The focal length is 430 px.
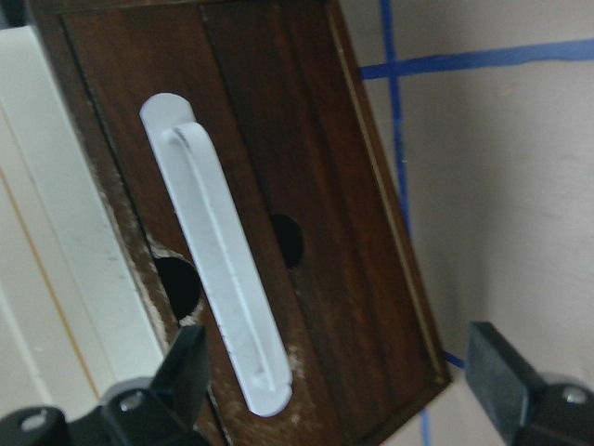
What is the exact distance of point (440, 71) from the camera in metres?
0.281

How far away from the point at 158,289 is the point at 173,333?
1.07 inches

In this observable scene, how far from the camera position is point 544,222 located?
26.0 centimetres

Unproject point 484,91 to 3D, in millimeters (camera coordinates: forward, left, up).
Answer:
(262, -108, 78)

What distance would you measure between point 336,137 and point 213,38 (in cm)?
10.7

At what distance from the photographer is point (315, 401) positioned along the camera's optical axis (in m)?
0.301

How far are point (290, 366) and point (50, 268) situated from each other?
15.8cm

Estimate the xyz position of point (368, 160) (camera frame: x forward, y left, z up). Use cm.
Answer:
(33.4, -4.9, 4.7)

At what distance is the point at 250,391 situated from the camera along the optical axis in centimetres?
26.9

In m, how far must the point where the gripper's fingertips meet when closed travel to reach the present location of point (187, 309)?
0.129

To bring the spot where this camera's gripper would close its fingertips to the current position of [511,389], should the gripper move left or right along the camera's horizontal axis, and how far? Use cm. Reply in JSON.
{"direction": "right", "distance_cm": 4.2}

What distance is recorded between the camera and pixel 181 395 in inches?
4.46

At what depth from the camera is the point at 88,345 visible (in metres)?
0.234

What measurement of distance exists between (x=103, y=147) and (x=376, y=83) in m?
0.196

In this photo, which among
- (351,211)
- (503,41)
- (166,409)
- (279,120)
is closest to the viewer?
(166,409)

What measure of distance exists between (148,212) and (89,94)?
0.071 meters

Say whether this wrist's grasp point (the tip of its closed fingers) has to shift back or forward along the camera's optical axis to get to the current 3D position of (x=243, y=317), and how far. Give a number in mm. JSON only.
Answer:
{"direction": "forward", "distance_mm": 99}

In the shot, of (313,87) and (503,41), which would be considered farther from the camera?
(313,87)

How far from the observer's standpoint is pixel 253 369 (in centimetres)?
26.9

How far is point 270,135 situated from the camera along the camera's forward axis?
291 mm

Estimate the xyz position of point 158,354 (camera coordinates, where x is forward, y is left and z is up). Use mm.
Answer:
(253, 85, -78)

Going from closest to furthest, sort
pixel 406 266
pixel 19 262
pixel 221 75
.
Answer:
pixel 19 262 < pixel 221 75 < pixel 406 266

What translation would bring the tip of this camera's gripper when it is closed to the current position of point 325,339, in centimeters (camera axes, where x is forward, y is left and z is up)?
(14.8, -0.3, -4.5)

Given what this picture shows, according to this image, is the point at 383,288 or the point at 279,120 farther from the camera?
the point at 383,288

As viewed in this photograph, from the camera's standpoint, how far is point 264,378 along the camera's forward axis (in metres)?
0.274

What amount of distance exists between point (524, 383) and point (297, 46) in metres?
0.262

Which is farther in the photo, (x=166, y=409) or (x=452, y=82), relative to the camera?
(x=452, y=82)
